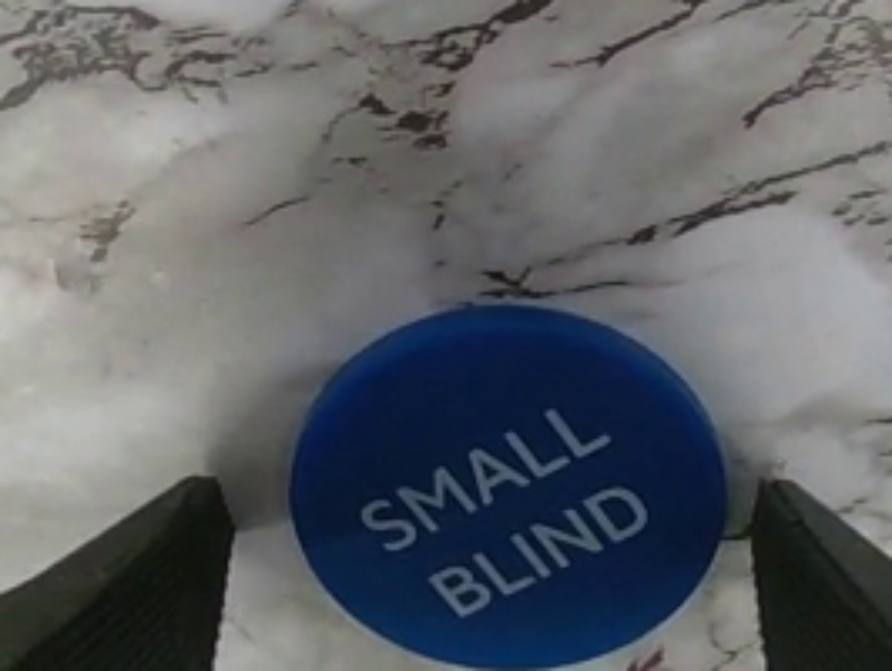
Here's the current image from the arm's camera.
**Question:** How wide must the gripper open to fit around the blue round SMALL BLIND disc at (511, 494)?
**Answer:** Looks like 1.9 inches.

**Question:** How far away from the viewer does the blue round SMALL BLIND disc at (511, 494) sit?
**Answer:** Depth: 5.7 inches.

